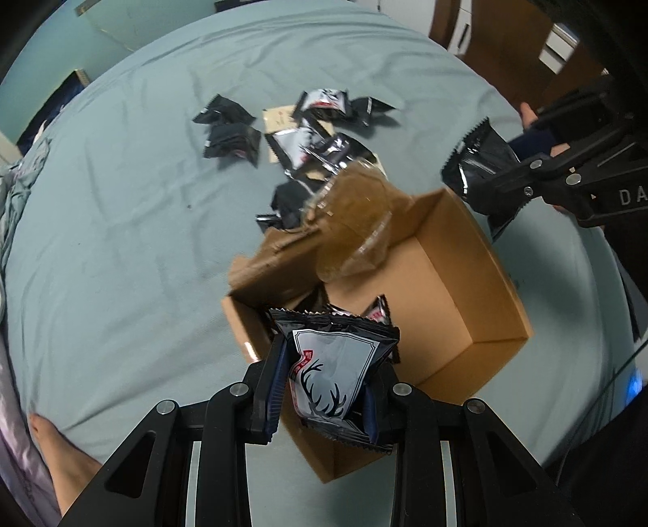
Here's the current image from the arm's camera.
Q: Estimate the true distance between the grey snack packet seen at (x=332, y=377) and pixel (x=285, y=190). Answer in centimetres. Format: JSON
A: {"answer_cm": 16.1}
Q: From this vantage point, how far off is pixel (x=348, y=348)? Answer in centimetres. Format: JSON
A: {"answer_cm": 9.3}
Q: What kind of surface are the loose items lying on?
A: They are lying on what looks like a bed covered with a pale blue-green sheet.
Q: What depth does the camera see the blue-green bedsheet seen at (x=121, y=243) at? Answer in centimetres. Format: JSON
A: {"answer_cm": 21.5}
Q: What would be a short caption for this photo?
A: Grippers sorting small packets
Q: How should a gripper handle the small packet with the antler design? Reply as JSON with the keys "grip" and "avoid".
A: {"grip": "hold it gently by its sides", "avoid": "squeezing hard enough to crush or burst it"}
